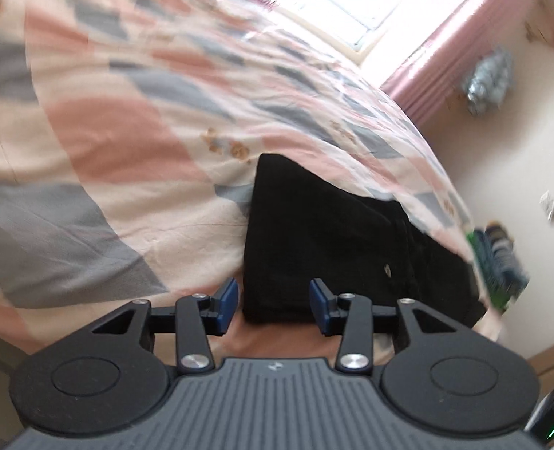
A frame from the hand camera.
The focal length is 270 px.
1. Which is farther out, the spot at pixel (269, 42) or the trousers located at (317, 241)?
The spot at pixel (269, 42) lies farther out.
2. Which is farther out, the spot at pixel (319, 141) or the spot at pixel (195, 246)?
The spot at pixel (319, 141) lies farther out.
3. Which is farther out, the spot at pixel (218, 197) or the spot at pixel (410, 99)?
The spot at pixel (410, 99) lies farther out.
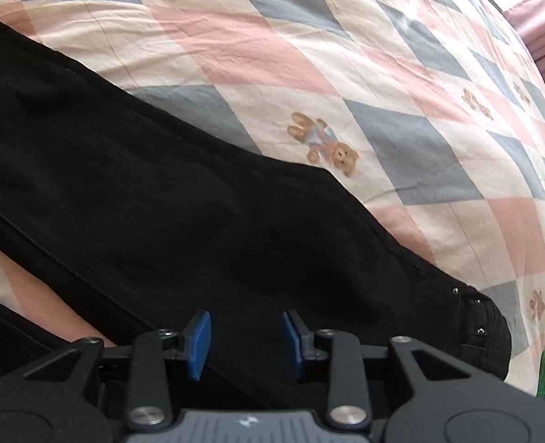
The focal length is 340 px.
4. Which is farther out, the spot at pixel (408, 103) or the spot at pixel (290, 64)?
The spot at pixel (408, 103) lies farther out.
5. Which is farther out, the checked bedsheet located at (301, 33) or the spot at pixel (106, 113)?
The checked bedsheet located at (301, 33) lies farther out.
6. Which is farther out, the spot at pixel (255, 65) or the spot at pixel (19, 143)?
The spot at pixel (255, 65) lies farther out.
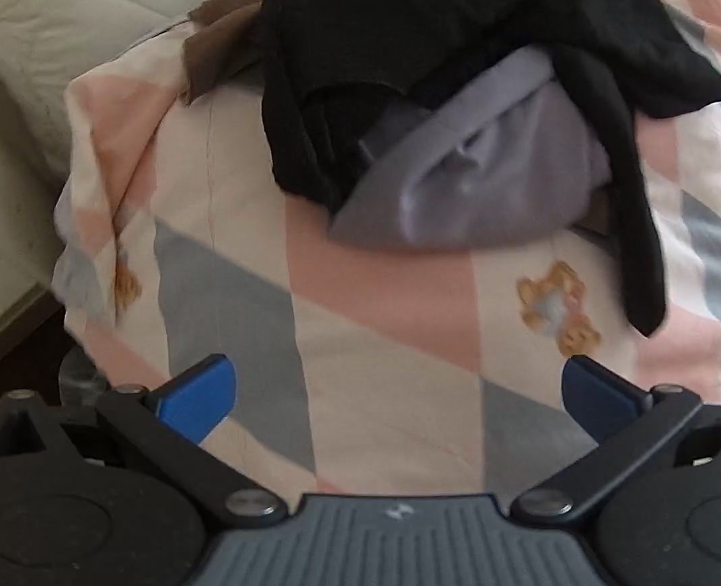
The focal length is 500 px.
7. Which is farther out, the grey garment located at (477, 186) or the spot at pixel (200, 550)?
The grey garment located at (477, 186) lies farther out.
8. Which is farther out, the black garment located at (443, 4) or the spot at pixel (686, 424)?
The black garment located at (443, 4) lies farther out.
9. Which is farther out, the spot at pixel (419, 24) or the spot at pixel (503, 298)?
The spot at pixel (503, 298) lies farther out.
